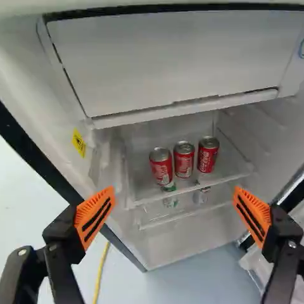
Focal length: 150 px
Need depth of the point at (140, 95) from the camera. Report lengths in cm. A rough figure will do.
22
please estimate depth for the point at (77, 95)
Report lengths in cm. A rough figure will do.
21
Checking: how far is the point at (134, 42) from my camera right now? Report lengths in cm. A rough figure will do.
18
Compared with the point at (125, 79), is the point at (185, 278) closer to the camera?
nope
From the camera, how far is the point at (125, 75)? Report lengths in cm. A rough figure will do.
20
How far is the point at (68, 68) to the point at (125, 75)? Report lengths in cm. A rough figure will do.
6
